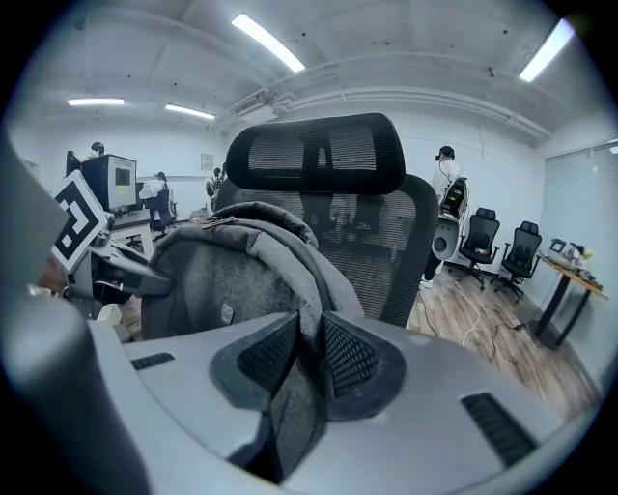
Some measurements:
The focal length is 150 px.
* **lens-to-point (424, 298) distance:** 1.276 m
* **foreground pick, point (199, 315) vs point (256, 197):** point (199, 315)
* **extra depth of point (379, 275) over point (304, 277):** 0.143 m
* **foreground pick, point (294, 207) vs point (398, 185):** point (398, 185)
